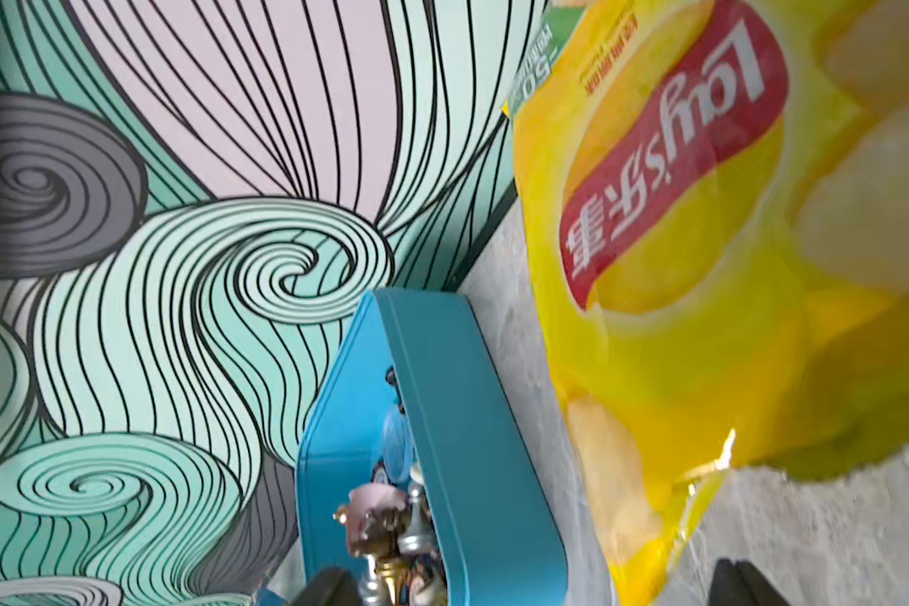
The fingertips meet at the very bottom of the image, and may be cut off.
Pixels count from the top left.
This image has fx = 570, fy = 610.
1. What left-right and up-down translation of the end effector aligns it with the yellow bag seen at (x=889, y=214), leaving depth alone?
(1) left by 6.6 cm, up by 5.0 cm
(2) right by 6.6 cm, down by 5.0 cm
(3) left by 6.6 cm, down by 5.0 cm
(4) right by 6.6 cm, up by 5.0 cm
4
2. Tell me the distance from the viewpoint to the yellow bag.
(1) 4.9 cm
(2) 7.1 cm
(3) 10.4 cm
3
